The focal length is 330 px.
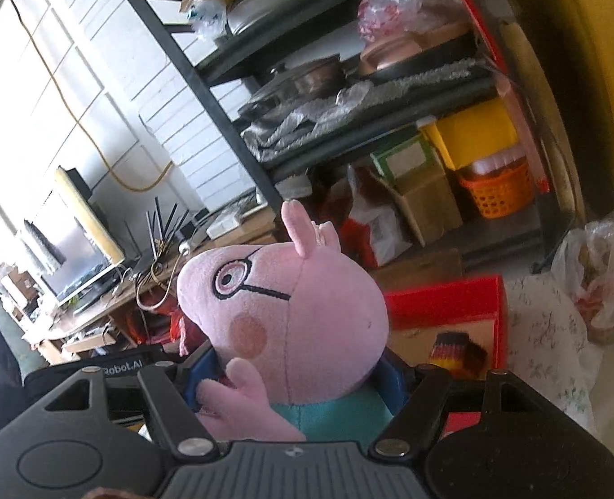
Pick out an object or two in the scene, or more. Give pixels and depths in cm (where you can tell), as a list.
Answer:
- pink pig plush (291,313): 10.3 cm
- red box (443,302): 41.7 cm
- plastic bag (600,273)

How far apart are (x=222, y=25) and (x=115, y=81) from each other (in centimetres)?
65.9

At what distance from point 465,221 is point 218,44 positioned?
76.2 centimetres

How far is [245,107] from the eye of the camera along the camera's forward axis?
0.588 meters

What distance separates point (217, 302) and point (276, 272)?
25 millimetres

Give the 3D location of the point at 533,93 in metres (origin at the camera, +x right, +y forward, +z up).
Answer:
(0.425, 0.472, 0.299)

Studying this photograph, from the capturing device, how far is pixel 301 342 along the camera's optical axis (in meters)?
0.101

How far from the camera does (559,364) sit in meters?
0.281

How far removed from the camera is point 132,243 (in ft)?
4.170

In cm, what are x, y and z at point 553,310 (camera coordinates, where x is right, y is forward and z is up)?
(31.8, 34.0, -7.1)

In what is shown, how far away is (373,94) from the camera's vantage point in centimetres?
55.7

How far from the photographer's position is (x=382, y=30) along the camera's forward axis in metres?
0.491

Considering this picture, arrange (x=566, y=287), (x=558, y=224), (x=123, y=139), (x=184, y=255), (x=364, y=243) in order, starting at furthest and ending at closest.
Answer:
(x=123, y=139) → (x=184, y=255) → (x=364, y=243) → (x=558, y=224) → (x=566, y=287)

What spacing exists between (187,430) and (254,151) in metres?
0.665

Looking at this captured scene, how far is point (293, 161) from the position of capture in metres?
0.682

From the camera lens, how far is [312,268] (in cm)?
10.9

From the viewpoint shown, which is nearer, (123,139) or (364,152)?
(364,152)
